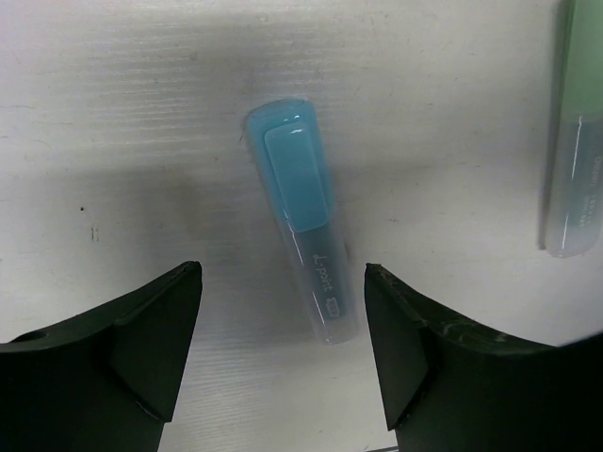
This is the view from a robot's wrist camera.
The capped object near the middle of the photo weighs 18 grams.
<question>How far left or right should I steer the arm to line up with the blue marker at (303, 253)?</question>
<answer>right: 0.9 cm</answer>
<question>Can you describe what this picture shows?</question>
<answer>A small blue-capped, marker-like object lies on a pale surface beyond two black gripper fingers, with a similar green-capped object partly in view at the right edge.</answer>
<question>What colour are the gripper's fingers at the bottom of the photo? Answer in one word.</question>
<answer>Black</answer>
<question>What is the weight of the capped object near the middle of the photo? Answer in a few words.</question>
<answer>18 grams</answer>
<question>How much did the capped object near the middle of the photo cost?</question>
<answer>Can't tell from the photo.</answer>
